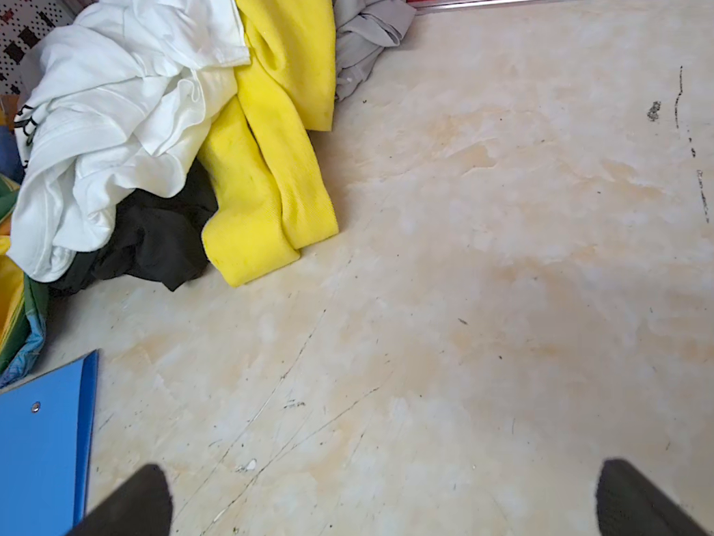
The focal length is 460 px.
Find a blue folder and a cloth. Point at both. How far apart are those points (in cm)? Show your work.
Blue folder: at (0, 464), depth: about 35.7 cm
Cloth: at (128, 76), depth: about 38.3 cm
Difference in the image plane: about 30.2 cm
Depth difference = 38.3 - 35.7 = 2.6 cm
Distance = sqrt(difference in the image plane^2 + depth difference^2) = sqrt(30.2^2 + 2.6^2) = 30.3 cm
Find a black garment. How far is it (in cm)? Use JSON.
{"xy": [155, 245], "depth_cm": 37.8}
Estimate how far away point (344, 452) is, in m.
0.297
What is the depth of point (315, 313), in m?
0.358
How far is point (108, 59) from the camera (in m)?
0.376
